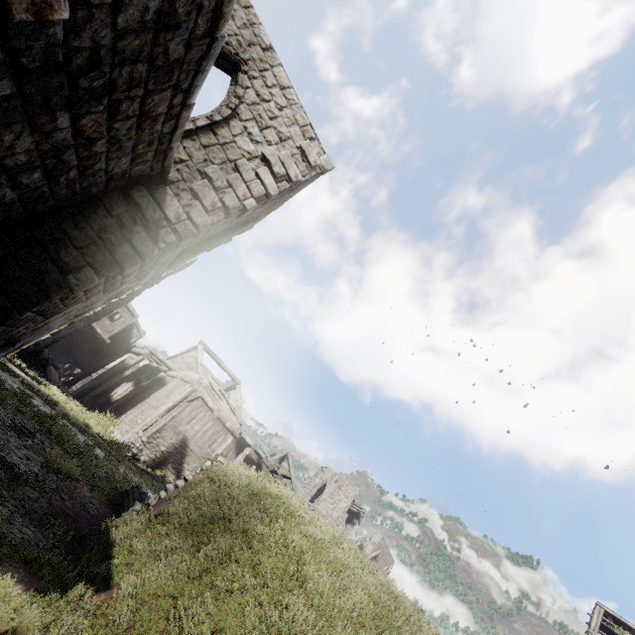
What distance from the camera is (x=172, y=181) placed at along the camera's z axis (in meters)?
6.72

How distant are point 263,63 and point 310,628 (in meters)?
11.3

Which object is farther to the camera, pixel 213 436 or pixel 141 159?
pixel 213 436

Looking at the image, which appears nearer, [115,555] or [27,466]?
[115,555]

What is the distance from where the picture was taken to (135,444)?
16609mm

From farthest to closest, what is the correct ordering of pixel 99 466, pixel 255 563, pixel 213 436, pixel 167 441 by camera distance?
pixel 213 436
pixel 167 441
pixel 99 466
pixel 255 563

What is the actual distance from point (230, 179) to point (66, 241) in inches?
139

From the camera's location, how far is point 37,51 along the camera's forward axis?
2617mm

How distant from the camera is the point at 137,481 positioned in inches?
488

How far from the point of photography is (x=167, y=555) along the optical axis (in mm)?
5512

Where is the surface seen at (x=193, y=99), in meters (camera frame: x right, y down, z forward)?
(-1.76, -3.10, 4.52)

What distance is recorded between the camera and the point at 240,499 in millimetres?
6711

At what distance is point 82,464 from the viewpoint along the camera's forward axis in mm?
10305

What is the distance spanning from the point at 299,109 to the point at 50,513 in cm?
1089

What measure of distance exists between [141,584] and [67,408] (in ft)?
46.6

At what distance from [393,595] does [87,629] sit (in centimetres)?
539

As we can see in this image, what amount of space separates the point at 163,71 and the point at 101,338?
28.2m

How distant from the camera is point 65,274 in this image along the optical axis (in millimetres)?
5613

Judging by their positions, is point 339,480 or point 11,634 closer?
point 11,634

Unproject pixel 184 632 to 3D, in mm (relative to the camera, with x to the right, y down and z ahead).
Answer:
(-1587, 3746, 3775)

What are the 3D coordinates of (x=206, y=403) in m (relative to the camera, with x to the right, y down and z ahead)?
(-7.30, 5.66, 20.94)

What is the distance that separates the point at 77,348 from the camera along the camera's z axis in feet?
86.8

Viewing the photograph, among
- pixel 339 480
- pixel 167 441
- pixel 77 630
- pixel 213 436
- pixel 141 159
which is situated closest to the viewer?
pixel 77 630
